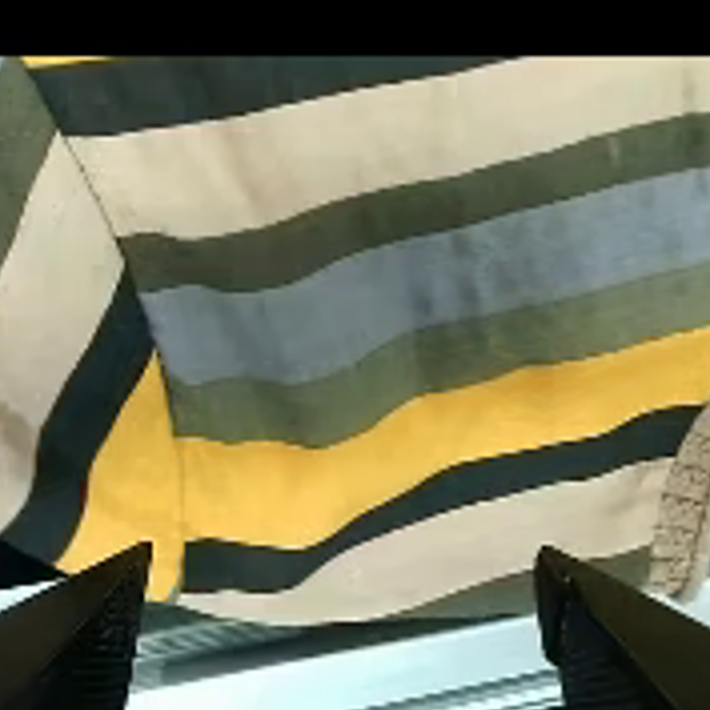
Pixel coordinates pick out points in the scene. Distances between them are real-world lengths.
Pixel (166,190) and pixel (282,443): distance? Reply in plain English. -> About 78 mm.
Please identify which of pixel (471,567) and pixel (122,270) is nearest the camera. Reply in plain English. -> Pixel (122,270) is in front.
What depth does the camera see pixel (166,190) at? Reply in plain English. -> 207 mm from the camera.
Check if pixel (419,631) is closer to camera than pixel (282,443). Return a boolean. -> false
what is distance of pixel (383,322) to the camera
Reply in plain English. -> 246 mm, roughly.
Is it more than 100 mm from the camera to pixel (206,439)? Return a boolean. -> true
Distance between pixel (206,439) and pixel (419,631) please
Reply in plain English. -> Close to 111 mm.
